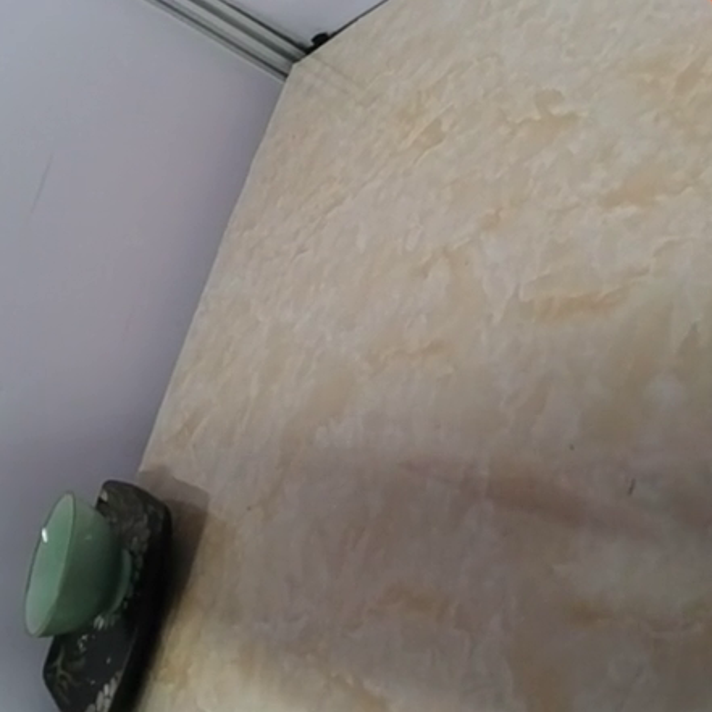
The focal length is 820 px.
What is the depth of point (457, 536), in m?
0.355
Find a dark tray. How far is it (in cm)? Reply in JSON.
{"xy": [110, 641], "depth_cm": 61.0}
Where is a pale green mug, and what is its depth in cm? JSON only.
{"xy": [73, 565], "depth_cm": 57.4}
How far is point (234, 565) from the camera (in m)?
0.513
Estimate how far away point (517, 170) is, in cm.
42.2
